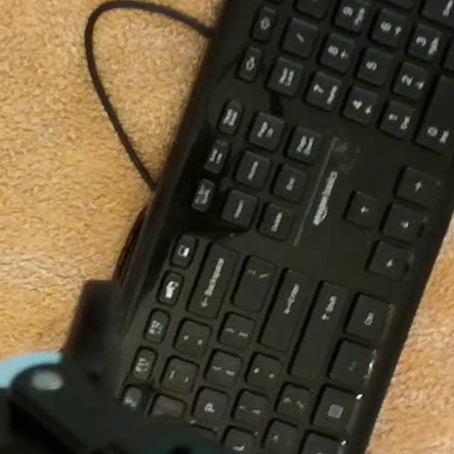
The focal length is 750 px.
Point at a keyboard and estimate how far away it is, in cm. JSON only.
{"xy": [286, 243], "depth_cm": 35.6}
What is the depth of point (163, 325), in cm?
35.2
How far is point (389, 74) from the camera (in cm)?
35.3
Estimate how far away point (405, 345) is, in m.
0.382
